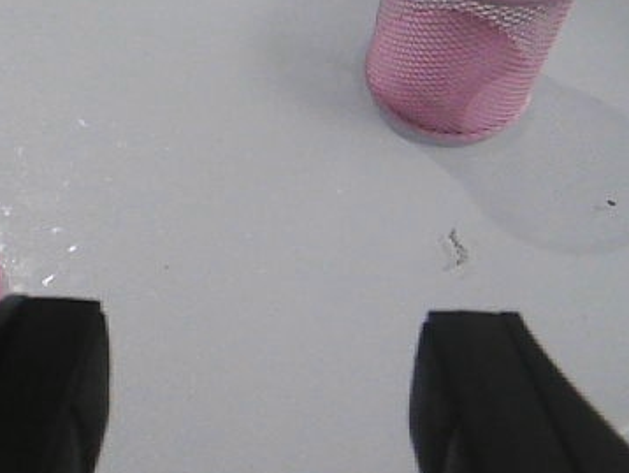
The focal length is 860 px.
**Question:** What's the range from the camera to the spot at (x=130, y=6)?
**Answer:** ~43.5 centimetres

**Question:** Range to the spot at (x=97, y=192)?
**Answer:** ~38.1 centimetres

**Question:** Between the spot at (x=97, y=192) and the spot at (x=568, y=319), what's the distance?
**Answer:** ~20.9 centimetres

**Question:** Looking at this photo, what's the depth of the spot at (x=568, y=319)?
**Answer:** ~36.8 centimetres

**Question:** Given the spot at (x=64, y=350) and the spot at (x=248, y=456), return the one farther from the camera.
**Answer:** the spot at (x=248, y=456)

